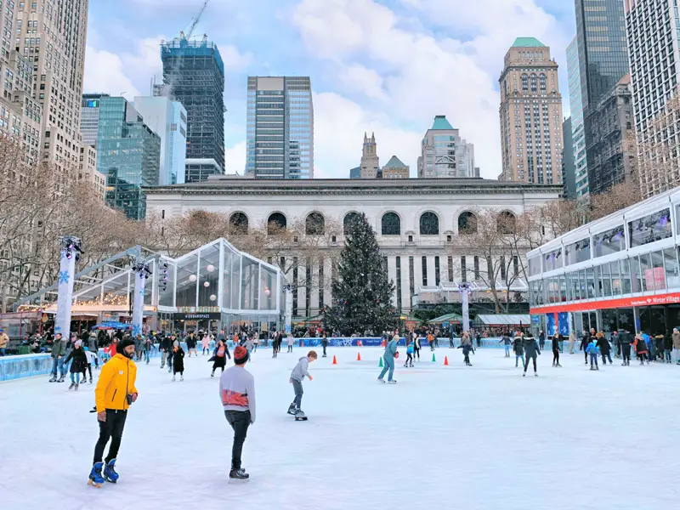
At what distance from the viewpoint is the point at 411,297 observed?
74688mm

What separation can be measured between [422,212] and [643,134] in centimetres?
3437

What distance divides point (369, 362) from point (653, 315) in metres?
15.7

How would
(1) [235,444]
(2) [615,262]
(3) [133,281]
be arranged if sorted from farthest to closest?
(3) [133,281] → (2) [615,262] → (1) [235,444]

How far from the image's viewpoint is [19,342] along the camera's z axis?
27812 mm

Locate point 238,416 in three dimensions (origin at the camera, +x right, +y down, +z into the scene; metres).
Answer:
(-1.13, 1.80, 5.74)

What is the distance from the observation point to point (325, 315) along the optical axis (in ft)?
139

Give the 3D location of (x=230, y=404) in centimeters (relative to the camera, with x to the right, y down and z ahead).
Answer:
(-123, 168, 578)

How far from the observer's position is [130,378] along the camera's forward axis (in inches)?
230

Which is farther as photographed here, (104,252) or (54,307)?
(104,252)

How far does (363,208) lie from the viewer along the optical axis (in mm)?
78875

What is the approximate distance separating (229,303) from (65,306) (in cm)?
1830

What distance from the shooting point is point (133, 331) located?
1065 inches

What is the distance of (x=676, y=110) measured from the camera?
36.3 metres

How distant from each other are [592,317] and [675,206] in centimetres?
1192

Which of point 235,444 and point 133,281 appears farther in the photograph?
point 133,281

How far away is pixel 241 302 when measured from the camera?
4250cm

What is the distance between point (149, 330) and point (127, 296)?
2.82 metres

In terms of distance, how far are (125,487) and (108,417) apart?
2.53 feet

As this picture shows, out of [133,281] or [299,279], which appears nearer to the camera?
[133,281]

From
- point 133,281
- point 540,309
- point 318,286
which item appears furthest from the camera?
point 318,286

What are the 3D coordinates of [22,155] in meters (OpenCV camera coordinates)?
(-20.20, -6.30, 32.72)

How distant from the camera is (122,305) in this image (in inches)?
1350
